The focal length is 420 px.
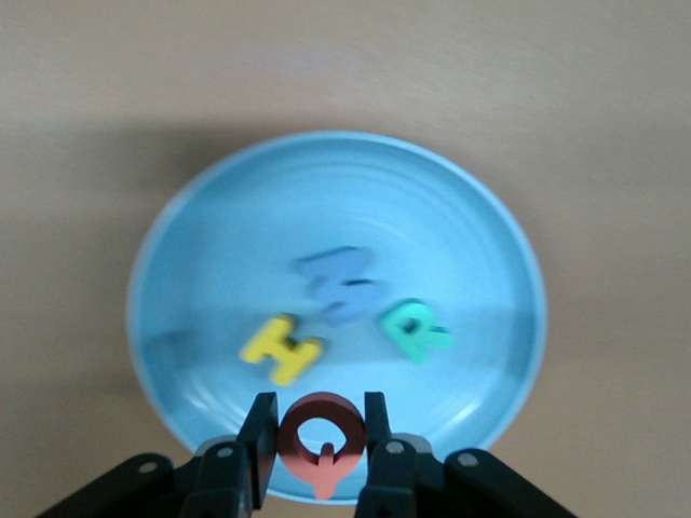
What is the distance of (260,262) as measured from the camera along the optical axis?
21.0 centimetres

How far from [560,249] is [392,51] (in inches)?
5.08

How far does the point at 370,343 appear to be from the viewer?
225 mm

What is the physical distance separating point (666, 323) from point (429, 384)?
0.135m

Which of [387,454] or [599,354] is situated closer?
[387,454]

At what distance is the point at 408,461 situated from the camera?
111 mm

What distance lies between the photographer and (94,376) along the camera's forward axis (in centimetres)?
23.1

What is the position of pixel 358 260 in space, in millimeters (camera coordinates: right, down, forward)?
(6, 0, 205)

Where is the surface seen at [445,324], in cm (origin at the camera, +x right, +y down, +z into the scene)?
(5.2, 3.4, 22.1)

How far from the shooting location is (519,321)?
0.207m

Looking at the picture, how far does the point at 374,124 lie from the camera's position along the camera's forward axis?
0.195m

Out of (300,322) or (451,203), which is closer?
(451,203)

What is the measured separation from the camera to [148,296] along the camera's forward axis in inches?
7.71

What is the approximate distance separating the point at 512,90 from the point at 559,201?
5.9cm

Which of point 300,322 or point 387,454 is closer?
point 387,454

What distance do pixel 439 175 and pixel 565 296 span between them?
10.1 centimetres

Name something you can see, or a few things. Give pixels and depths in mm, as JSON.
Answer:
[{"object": "blue plate", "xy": [216, 239], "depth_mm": 202}]

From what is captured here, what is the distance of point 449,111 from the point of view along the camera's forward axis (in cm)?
19.4
